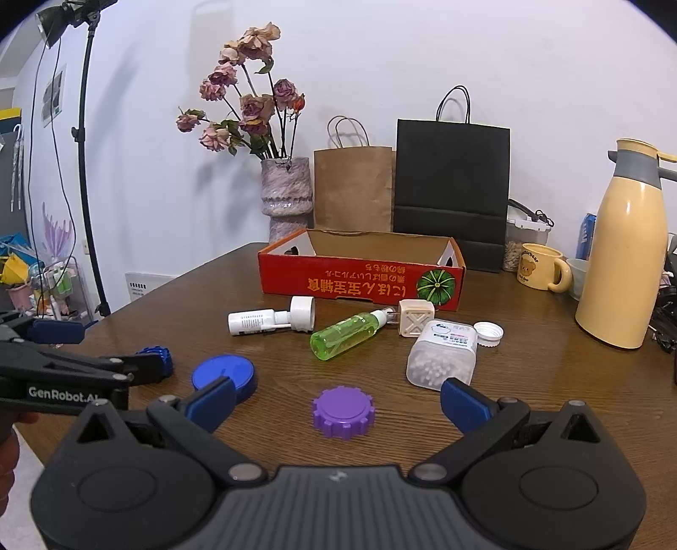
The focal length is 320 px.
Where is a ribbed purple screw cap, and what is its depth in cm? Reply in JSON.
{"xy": [344, 411], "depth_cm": 25.1}
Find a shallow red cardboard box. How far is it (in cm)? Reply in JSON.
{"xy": [360, 281], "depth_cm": 48.2}
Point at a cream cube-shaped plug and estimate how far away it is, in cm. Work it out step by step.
Position in the image: (416, 317)
Opposite edges: (398, 318), (433, 318)
Size in the image = 433 − 398 = 35 px
Actual size ≈ 4.5 cm
Distance = focal length × actual size ÷ size in the image = 320 × 4.5 ÷ 35 = 41.1 cm
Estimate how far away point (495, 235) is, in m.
0.621
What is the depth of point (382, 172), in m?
0.702
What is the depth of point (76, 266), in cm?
134.8
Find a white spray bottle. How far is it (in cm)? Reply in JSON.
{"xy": [271, 320], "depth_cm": 39.8}
